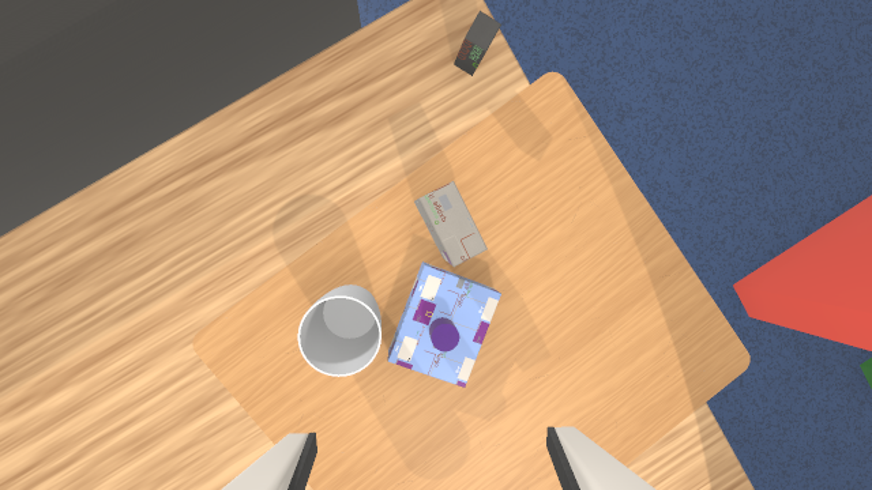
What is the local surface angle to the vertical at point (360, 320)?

90°.

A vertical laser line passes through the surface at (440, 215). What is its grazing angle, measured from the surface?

90°.

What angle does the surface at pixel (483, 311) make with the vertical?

90°.

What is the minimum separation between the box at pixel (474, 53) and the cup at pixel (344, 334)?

19.8 centimetres.

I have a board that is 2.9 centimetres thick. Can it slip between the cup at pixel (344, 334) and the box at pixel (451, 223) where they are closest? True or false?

True.

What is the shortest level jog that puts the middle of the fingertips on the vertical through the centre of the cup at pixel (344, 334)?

4.9 centimetres.

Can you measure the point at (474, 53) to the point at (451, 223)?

13.1 centimetres.

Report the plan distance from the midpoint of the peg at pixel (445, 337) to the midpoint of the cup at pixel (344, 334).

7.6 centimetres.

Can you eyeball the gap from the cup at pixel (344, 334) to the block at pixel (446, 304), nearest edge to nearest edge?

1.6 centimetres.

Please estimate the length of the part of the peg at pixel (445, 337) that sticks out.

2.1 centimetres.

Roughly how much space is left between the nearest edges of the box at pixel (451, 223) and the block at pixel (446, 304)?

0.9 centimetres.

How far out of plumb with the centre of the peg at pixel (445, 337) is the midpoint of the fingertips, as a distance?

4.0 centimetres.

